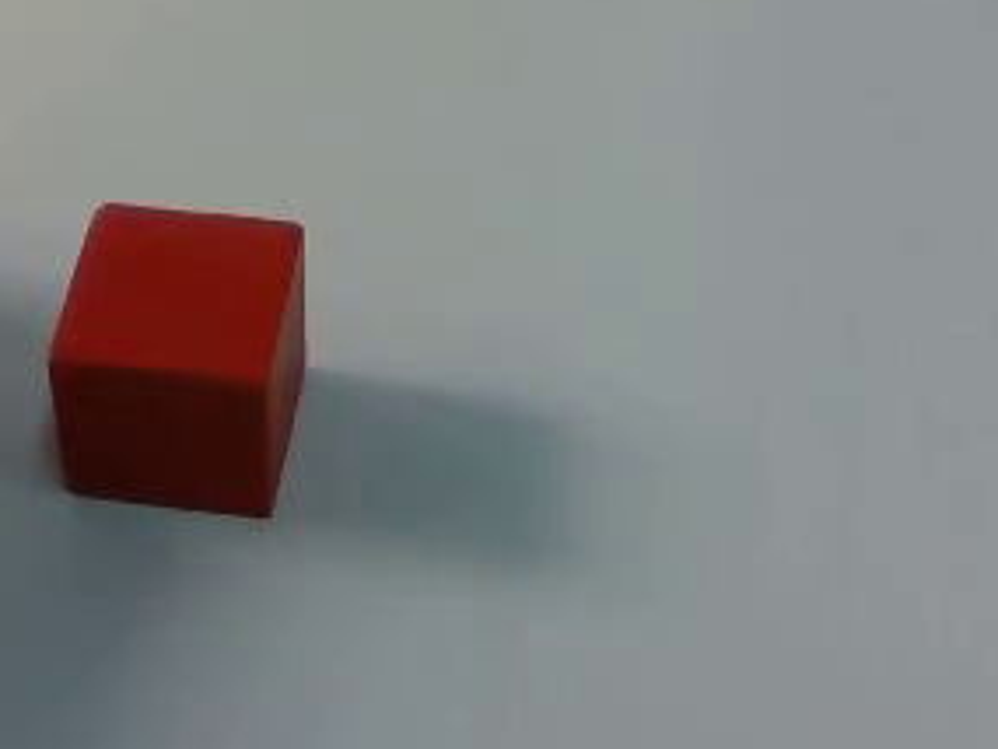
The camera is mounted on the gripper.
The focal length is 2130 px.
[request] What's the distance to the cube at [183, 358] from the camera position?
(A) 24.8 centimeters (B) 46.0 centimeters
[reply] B
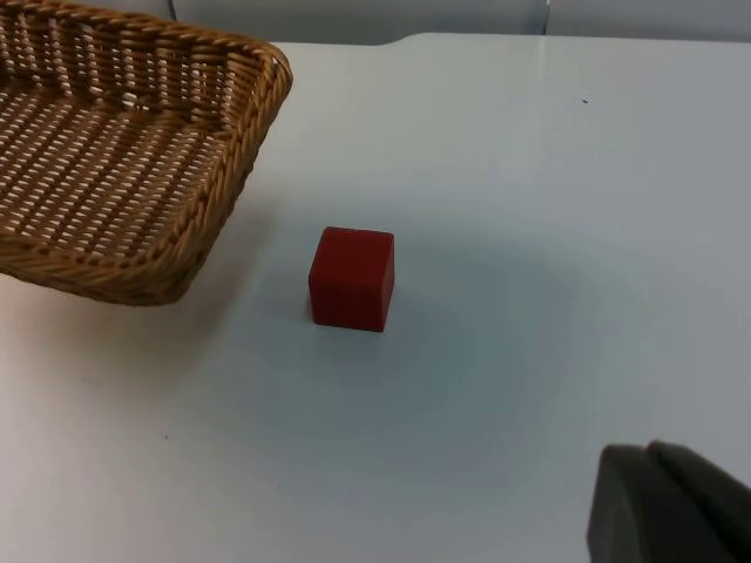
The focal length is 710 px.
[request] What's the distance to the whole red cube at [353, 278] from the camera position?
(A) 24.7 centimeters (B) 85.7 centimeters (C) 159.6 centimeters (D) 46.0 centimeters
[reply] D
